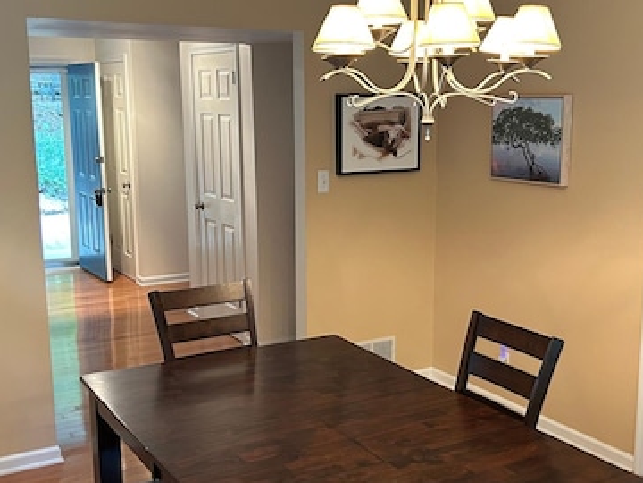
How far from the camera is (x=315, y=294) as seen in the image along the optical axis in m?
4.45

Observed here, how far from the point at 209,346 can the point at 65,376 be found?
1022 mm

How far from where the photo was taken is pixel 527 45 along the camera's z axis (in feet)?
6.39

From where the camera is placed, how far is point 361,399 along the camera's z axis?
8.25 ft

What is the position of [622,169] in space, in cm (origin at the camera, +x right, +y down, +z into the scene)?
(132, -32, 350)

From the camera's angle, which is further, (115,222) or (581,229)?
(115,222)

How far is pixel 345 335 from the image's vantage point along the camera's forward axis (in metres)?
4.58

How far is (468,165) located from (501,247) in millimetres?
500

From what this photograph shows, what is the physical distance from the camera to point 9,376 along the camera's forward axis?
146 inches

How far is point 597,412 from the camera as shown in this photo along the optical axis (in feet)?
12.4

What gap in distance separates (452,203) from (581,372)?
1216 millimetres

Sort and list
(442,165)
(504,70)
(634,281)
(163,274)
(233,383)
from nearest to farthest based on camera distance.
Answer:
(504,70)
(233,383)
(634,281)
(442,165)
(163,274)

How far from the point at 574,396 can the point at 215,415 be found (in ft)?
7.17

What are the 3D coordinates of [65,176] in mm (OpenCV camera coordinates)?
(-2562, -650, 8310)

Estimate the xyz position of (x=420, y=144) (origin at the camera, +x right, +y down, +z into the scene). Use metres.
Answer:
(0.57, -0.55, 4.60)

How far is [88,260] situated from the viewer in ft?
26.4

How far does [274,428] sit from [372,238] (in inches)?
92.8

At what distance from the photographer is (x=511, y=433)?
225cm

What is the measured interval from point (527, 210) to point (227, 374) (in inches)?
76.7

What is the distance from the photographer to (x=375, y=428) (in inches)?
90.1

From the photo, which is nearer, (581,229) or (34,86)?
(581,229)

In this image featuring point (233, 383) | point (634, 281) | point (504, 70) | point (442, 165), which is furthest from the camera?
point (442, 165)

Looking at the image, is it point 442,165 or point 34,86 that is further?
point 34,86
